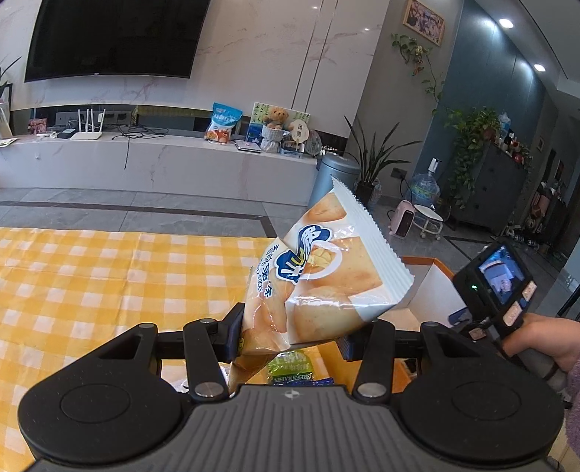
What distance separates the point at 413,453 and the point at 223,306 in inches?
14.07

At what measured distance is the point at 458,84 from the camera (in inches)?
74.24

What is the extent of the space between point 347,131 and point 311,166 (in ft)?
1.572

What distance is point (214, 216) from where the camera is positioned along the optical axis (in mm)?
1424

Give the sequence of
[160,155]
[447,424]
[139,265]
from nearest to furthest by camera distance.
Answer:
1. [447,424]
2. [139,265]
3. [160,155]

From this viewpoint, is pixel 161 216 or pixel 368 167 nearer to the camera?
pixel 161 216

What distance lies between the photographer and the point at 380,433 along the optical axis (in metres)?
0.044

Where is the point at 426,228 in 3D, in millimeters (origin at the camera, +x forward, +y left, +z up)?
(1949, -1043, 63)

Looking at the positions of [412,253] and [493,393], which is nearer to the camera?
[493,393]

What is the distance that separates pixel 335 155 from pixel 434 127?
44.46 inches

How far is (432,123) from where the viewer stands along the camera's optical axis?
6.664 ft

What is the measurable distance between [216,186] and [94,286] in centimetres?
133.4

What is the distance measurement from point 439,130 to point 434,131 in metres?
0.069

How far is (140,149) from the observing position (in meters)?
1.337

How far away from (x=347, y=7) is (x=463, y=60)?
4.034ft

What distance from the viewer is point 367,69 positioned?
5.564 ft

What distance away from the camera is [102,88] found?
1.251m

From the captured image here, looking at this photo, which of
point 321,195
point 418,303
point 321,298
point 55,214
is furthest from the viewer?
point 321,195

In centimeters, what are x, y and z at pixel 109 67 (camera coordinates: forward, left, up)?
(113.2, 104.7, 98.3)

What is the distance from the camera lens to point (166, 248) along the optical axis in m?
0.446

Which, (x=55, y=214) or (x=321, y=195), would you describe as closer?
(x=55, y=214)

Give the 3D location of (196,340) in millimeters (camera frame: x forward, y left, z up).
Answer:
(85, 31, -35)

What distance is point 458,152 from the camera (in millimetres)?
2184
